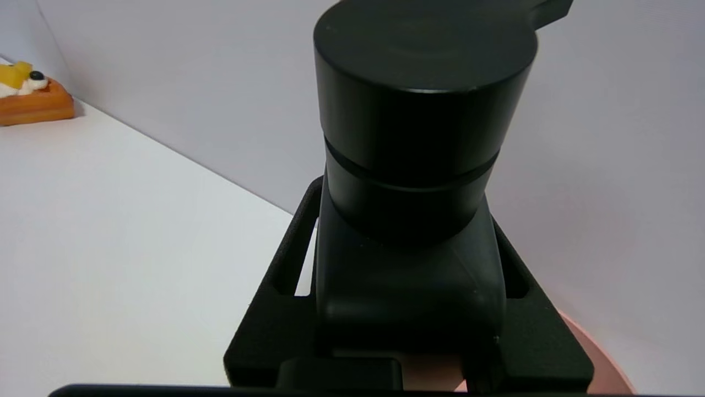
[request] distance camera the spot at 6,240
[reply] Roughly 12 inches
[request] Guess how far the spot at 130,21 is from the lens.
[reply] Roughly 13 inches
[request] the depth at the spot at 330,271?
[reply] Roughly 3 inches
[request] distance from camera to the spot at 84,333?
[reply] Roughly 10 inches
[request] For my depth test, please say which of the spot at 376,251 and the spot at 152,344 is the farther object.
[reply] The spot at 152,344
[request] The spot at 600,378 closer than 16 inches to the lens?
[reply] Yes
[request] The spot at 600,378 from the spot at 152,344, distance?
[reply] Roughly 12 inches
